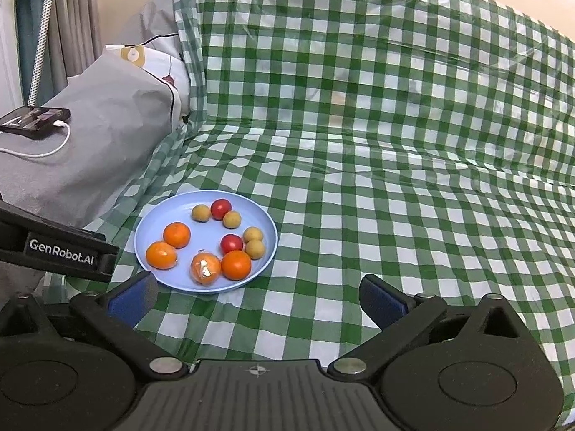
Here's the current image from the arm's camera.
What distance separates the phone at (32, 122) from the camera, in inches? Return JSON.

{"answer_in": 14.1}

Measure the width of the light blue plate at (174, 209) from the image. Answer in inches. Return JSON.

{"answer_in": 7.6}

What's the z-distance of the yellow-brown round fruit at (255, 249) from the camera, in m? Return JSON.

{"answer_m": 0.401}

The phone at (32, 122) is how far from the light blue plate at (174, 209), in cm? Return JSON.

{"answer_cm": 26.0}

